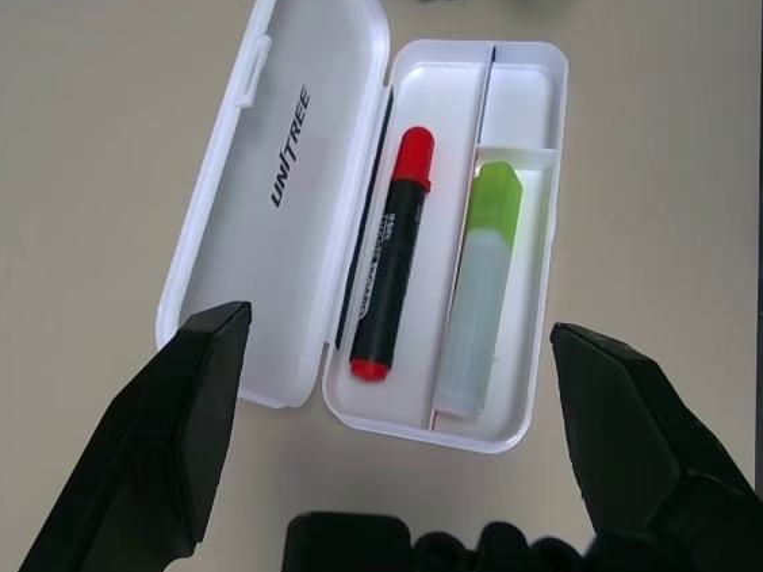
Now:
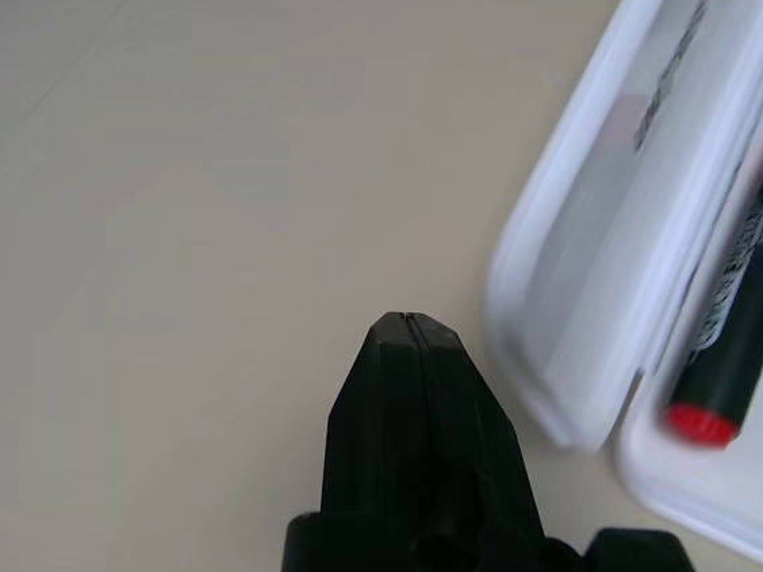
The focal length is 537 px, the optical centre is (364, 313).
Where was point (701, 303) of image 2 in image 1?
[359, 287]
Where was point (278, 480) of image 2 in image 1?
hidden
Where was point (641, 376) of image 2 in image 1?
[328, 347]
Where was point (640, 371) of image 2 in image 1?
[326, 344]
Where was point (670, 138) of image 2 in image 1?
[317, 178]
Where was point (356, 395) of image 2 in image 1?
on the gripper
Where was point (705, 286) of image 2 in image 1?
[361, 274]
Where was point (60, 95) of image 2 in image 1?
out of view
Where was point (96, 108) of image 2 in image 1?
out of view
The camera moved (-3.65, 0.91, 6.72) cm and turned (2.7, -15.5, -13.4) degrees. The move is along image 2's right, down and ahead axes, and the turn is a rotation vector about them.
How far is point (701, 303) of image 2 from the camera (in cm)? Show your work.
Match in image 1: (359, 287)
Lens distortion: small
Corrected for the turn = (359, 287) rotated by (-2.7, 15.5, 13.4) degrees = (510, 329)
Disparity in x = 510 − 701 = -191 px
Pixels from centre = 510 − 364 = 146 px
Depth = (focal length × move right − pixels from centre × move ahead) / disparity = (537 × (-3.65) − 146 × 6.72) / (-191) = (-1960.05 − 981.12) / (-191) = -2941.17 / (-191) = 15.4 cm
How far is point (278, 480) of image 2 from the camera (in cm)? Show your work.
Match in image 1: hidden, so can't triangulate
Depth ≈ 18.6 cm
